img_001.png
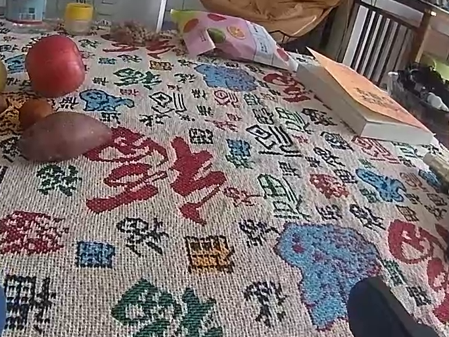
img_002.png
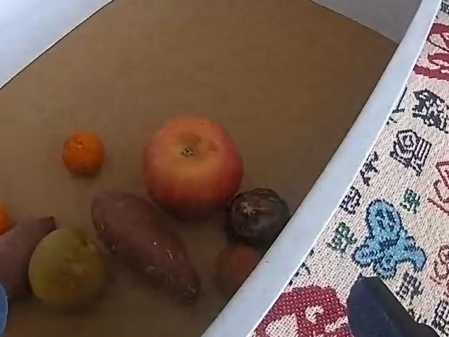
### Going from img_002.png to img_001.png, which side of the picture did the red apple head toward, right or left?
left

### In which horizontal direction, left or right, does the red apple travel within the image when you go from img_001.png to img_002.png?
right

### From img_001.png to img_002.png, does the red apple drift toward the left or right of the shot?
right

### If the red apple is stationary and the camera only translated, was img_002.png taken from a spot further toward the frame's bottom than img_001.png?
no

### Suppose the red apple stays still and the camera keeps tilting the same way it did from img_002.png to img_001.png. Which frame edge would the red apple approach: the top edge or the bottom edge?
the top edge

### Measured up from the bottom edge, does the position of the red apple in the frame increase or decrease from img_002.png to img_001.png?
increase

